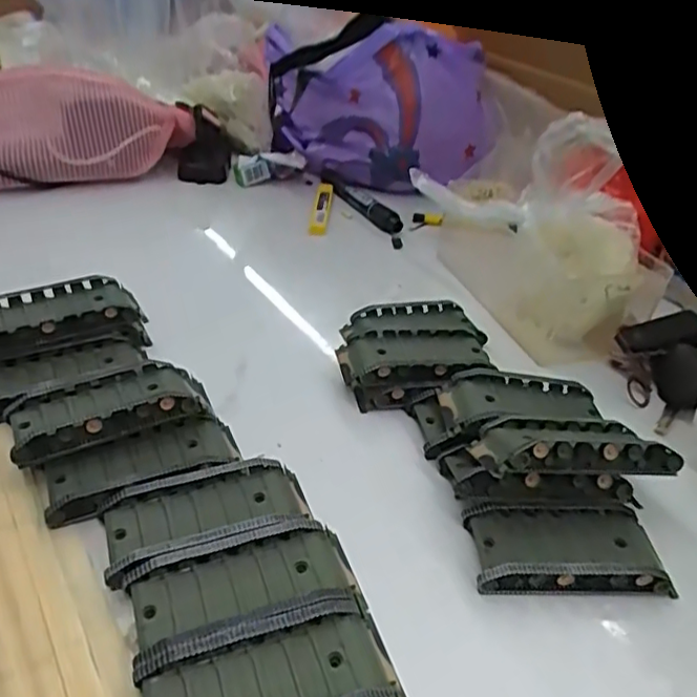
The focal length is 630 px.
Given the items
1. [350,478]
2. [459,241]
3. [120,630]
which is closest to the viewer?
[120,630]

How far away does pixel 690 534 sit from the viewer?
0.333 m

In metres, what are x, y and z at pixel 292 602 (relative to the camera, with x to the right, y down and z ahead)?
(-0.023, 0.105, 0.260)

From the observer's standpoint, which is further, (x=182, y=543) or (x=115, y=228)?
(x=115, y=228)

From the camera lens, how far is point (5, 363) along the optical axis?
0.373m

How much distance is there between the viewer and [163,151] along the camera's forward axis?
0.675 metres

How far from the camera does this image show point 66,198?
62.8 centimetres

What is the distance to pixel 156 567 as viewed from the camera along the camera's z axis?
10.77 inches

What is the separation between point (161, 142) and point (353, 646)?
567 millimetres

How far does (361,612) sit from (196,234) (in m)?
0.563

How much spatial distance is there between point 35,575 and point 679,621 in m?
0.294

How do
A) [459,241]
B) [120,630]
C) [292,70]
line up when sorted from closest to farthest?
1. [120,630]
2. [459,241]
3. [292,70]

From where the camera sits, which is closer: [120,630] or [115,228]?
[120,630]

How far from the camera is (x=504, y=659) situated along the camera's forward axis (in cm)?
27.0

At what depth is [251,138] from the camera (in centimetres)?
72.9

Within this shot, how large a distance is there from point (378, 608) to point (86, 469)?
15.9 centimetres

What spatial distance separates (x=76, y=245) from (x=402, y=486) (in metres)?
0.522

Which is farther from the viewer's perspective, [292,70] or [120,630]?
[292,70]

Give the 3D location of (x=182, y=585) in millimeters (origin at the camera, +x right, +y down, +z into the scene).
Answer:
(-72, 103, 273)

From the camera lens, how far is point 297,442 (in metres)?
0.368

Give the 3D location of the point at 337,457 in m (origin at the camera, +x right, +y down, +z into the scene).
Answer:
(-0.006, 0.063, 0.364)

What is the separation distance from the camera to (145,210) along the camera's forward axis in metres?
0.692

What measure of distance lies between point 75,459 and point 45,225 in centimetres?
43.1
